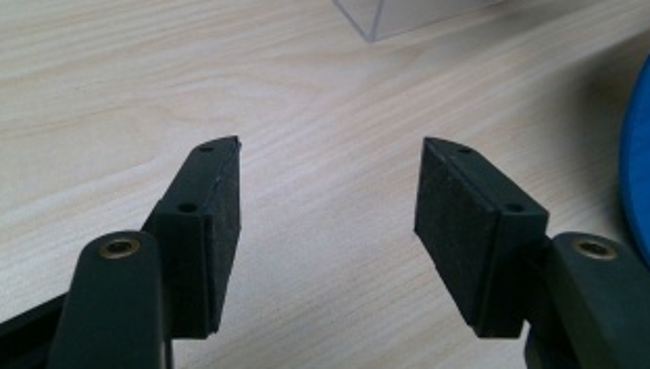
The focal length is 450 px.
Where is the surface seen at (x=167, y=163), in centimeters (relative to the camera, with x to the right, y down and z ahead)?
(-5.7, -0.8, 16.0)

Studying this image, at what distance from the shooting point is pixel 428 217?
4.30 inches

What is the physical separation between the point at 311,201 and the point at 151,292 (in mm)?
102

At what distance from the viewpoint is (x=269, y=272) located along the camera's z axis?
0.145 meters

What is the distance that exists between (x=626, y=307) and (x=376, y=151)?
0.121 meters

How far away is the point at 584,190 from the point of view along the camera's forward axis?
7.18 inches

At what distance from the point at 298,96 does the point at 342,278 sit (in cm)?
7.9

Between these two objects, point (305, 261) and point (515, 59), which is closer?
point (305, 261)

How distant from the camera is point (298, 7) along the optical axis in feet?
0.709

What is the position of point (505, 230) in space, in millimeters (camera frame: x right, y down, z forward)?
(30, 8, 79)

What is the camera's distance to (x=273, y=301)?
5.54 inches

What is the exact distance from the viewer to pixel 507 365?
0.140 meters

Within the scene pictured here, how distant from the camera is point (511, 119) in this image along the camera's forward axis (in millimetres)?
197

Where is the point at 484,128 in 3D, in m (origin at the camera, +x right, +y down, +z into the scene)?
(0.066, -0.024, 0.192)

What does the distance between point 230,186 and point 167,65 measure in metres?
0.110

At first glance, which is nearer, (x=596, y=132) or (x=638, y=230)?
(x=638, y=230)

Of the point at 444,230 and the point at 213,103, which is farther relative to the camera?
the point at 213,103

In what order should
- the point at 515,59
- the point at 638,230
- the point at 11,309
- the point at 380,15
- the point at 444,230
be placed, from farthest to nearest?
1. the point at 515,59
2. the point at 380,15
3. the point at 638,230
4. the point at 11,309
5. the point at 444,230

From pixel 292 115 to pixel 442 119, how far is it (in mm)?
63

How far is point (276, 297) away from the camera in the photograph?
141 mm

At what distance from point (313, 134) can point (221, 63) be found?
53 mm

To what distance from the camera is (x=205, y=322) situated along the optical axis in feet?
0.265

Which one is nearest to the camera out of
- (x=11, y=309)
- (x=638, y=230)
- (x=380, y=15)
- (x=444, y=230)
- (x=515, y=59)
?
(x=444, y=230)
